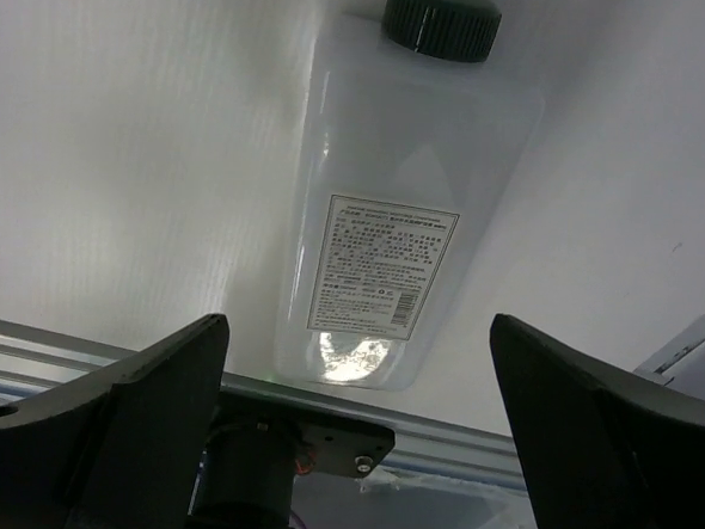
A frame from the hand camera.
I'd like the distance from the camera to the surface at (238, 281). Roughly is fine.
26 cm.
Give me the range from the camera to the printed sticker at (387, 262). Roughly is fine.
18 cm.
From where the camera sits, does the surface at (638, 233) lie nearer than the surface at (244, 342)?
Yes.
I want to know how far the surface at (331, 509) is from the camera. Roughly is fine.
44 cm.
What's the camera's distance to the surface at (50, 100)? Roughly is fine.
19 cm.
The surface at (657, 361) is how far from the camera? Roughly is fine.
31 cm.
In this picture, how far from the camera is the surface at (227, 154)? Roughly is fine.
21 cm.
